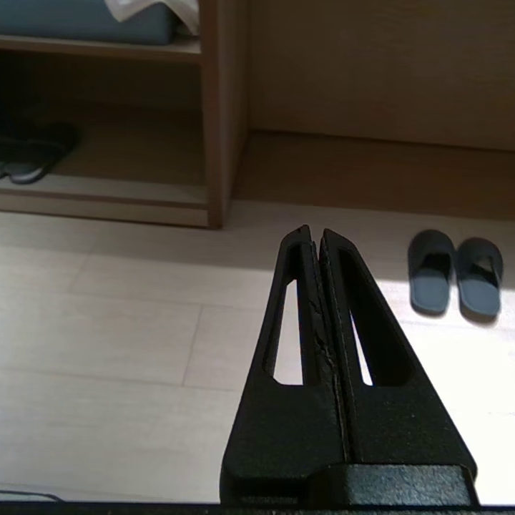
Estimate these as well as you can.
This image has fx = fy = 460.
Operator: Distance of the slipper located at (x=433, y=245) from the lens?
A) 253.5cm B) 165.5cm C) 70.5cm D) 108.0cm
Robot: D
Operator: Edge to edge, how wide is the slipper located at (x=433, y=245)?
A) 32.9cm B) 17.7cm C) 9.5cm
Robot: C
